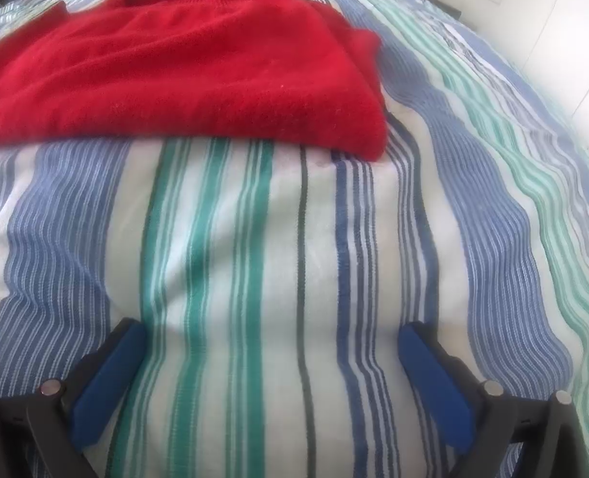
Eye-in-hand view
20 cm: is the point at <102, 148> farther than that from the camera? No
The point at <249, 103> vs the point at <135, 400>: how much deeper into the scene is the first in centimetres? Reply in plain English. Close to 4.1 cm.
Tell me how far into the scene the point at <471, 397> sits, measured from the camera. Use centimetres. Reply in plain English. Approximately 5.5 cm.
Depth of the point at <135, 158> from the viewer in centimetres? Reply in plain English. 10.7 cm, roughly.
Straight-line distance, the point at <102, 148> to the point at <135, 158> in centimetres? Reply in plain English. approx 1.9 cm
